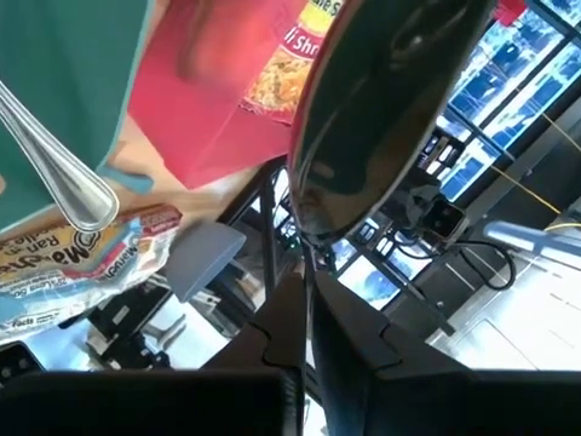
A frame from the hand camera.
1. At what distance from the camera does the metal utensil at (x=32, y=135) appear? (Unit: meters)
0.129m
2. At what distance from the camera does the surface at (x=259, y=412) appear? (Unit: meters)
0.035m
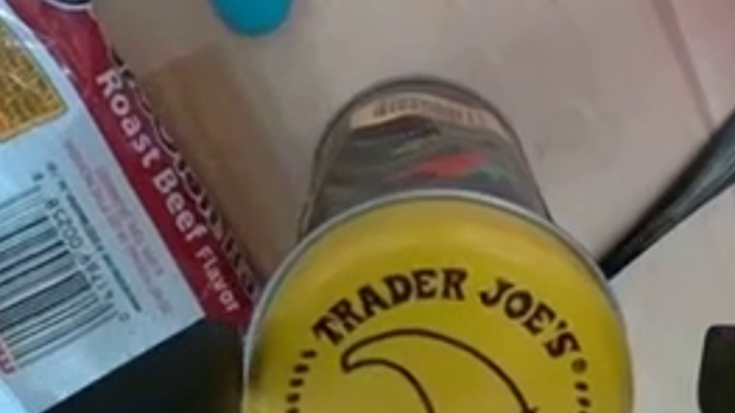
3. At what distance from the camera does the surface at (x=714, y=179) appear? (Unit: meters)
0.211m
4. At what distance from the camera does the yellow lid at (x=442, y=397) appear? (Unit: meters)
0.110m
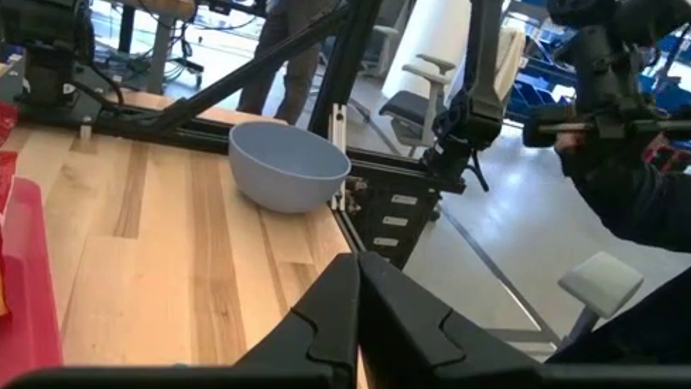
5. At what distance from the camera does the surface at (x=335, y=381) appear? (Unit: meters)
0.036m
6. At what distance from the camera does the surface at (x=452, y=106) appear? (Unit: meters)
0.744m
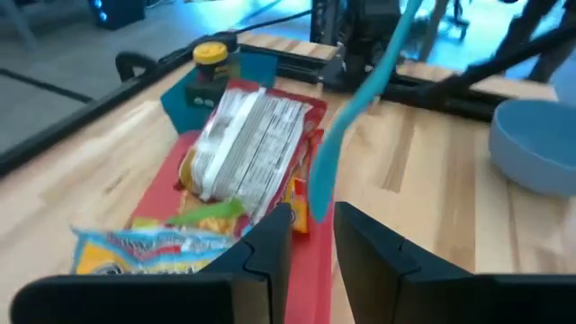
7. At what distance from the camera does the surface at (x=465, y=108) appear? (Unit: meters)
0.486m
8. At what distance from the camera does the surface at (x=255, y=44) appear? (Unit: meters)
0.708m
